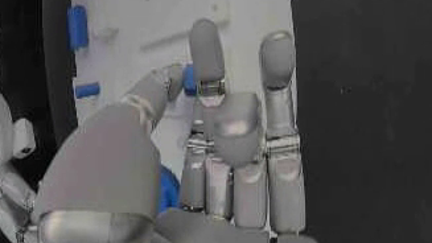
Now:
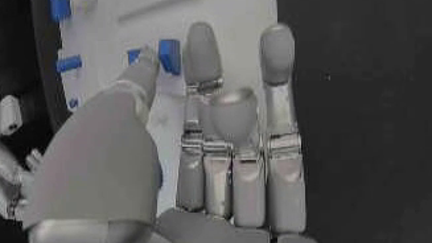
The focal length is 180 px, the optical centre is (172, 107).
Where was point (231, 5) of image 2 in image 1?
[253, 33]
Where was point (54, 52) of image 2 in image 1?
[67, 80]
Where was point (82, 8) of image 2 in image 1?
[102, 37]
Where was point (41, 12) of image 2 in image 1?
[55, 41]
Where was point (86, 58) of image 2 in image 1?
[105, 85]
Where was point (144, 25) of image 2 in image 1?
[168, 54]
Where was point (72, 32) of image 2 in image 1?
[89, 60]
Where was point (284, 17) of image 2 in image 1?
[299, 41]
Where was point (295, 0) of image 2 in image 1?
[308, 25]
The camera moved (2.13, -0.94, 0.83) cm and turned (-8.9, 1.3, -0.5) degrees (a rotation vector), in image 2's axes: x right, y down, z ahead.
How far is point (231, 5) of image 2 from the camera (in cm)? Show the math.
In image 1: (253, 33)
Lens distortion: too large to triangulate
Depth by eye: about 12.3 cm
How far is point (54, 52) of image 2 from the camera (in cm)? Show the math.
In image 1: (67, 80)
Lens distortion: too large to triangulate
Depth by eye: about 41.4 cm
